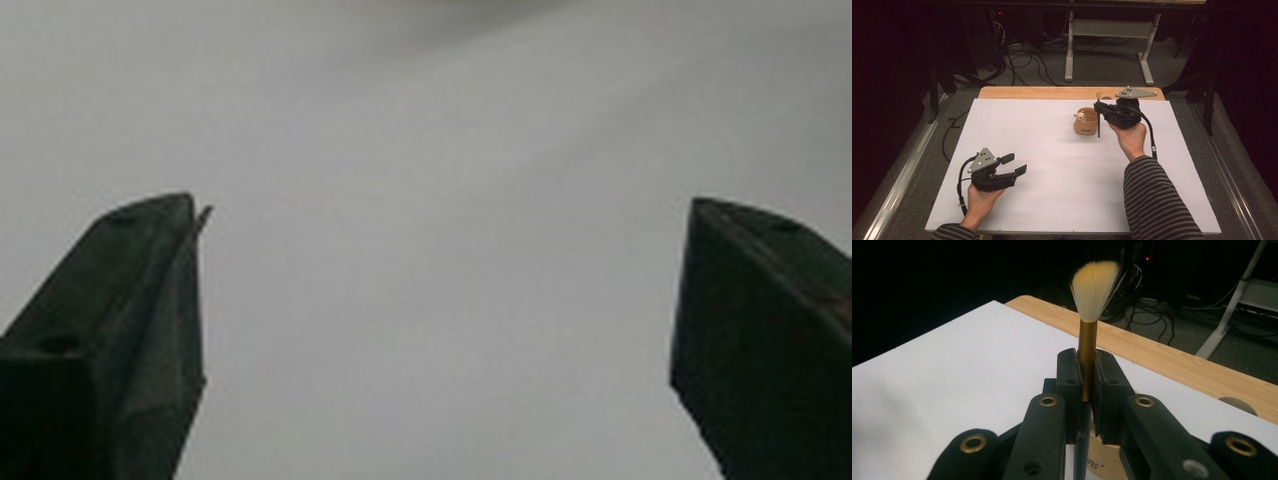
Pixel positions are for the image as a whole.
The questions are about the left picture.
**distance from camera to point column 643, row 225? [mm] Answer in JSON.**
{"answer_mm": 260}

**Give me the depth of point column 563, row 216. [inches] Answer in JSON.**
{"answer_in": 10.1}

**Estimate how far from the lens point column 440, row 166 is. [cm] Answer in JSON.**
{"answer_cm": 26.3}

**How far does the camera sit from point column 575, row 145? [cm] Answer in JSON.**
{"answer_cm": 28.2}

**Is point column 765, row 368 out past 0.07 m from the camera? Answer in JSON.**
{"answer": true}

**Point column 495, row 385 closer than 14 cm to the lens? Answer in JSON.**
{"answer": false}

